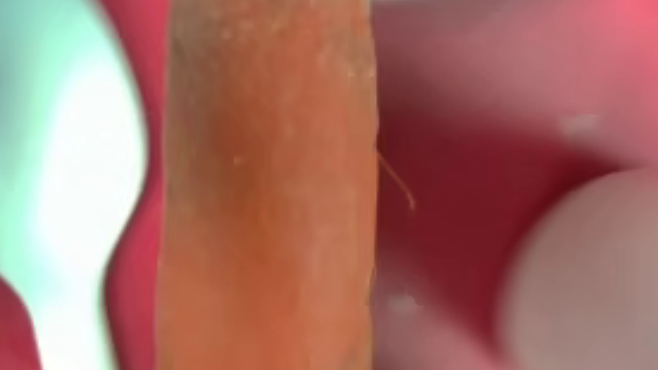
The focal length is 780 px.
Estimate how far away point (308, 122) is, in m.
0.071
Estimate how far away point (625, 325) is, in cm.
13.1
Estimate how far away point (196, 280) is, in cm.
7.3
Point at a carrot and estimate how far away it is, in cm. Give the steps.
Position in the image: (263, 321)
Opposite edges: (161, 269), (371, 270)
Size in pixels = √((371 − 161)² + (270 − 269)²) = 210 px
Actual size ≈ 2.1 cm
Depth = focal length × actual size ÷ size in pixels = 780 × 2.1 ÷ 210 = 7.8 cm
